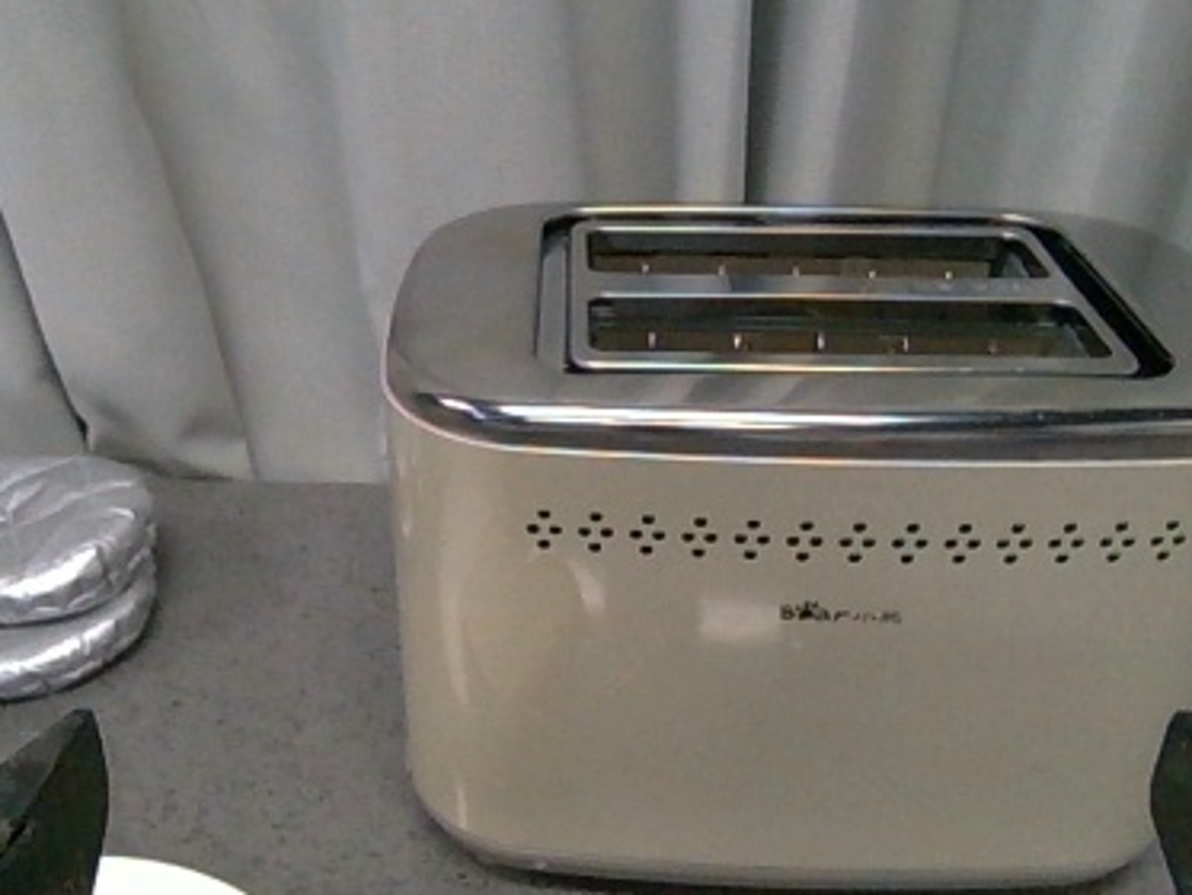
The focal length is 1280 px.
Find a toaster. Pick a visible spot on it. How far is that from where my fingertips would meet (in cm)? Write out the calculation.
Where the fingertips would meet: pixel (600, 745), depth ≈ 10.0 cm
Toaster: pixel (829, 538), depth ≈ 32.5 cm
Ahead = object depth - fingertip depth = 32.5 - 10.0 = 22.5 cm
Right of the fingertips ≈ 7.6 cm
Down from the fingertips ≈ -0.2 cm
Total distance = sqrt(ahead^2 + right^2 + down^2) = sqrt(22.5^2 + 7.6^2 + (-0.2)^2) = 23.7 cm
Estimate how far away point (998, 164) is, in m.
0.565
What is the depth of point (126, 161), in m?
0.538
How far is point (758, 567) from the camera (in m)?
0.331
